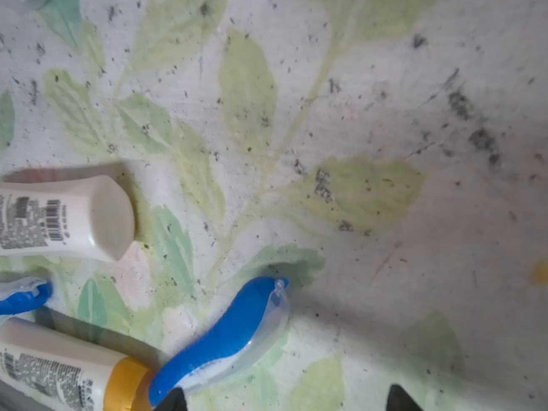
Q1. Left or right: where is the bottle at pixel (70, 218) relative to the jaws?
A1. left

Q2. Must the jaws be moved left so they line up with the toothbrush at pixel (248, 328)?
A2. yes

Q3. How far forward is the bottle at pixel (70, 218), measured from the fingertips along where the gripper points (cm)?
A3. 5.6 cm

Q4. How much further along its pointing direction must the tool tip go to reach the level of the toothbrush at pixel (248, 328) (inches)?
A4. 1.1 in

